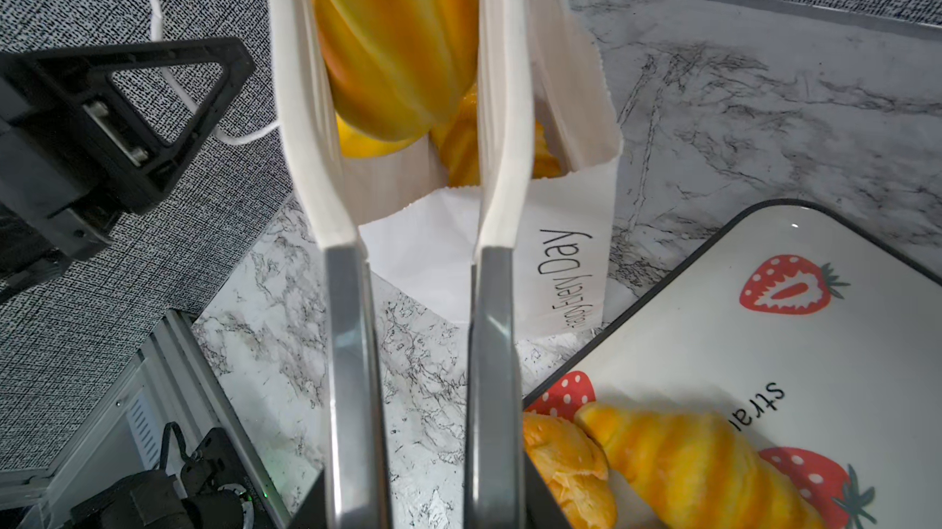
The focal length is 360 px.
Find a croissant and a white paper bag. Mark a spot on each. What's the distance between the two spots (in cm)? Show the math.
Croissant: pixel (711, 489), depth: about 23.6 cm
White paper bag: pixel (555, 292), depth: about 21.0 cm
Offset across the image: about 16.4 cm
Depth offset = 23.6 - 21.0 = 2.6 cm
Distance = sqrt(offset across the image^2 + depth offset^2) = sqrt(16.4^2 + 2.6^2) = 16.6 cm
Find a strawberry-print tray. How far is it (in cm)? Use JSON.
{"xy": [802, 332], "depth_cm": 28.1}
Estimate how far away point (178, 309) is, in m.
0.59
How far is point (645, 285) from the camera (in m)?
0.34
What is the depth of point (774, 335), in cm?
28.7
